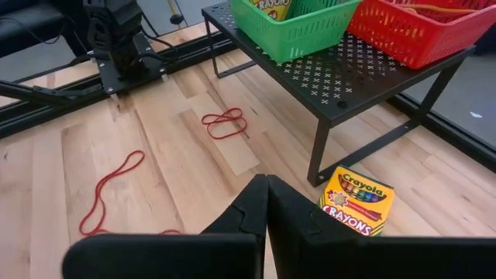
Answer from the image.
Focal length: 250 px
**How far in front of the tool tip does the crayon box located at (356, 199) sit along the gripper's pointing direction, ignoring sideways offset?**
The remaining forward travel before the fingers are even with the crayon box located at (356, 199) is 15.8 centimetres.

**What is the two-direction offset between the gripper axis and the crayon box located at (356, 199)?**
To line the gripper up with the crayon box located at (356, 199) in its own frame, it should move 12.0 centimetres to the right and 11.4 centimetres down.

